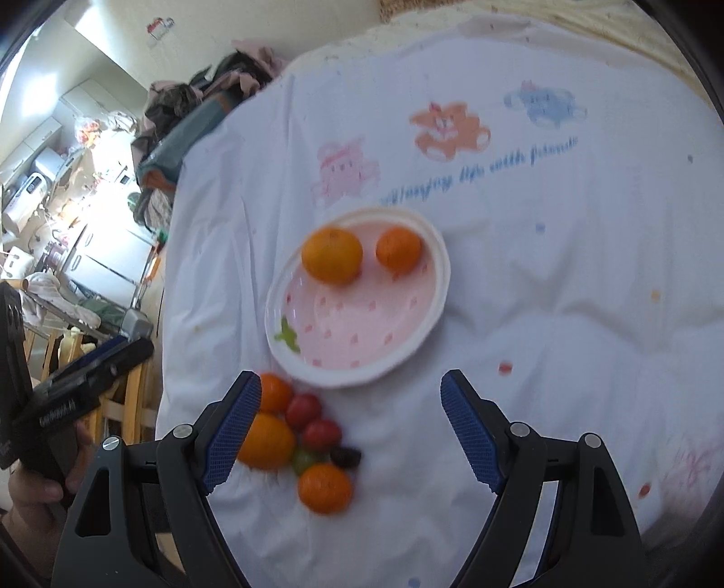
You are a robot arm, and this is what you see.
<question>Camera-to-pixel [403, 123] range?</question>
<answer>0.360 m.</answer>
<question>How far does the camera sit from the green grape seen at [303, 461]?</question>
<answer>0.210 m.</answer>
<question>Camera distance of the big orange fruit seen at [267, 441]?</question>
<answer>0.207 m.</answer>
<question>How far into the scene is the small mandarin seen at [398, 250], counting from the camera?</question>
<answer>0.249 m.</answer>
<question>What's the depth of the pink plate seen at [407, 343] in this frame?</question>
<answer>0.214 m.</answer>
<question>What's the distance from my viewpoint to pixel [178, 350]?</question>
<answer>0.353 m.</answer>
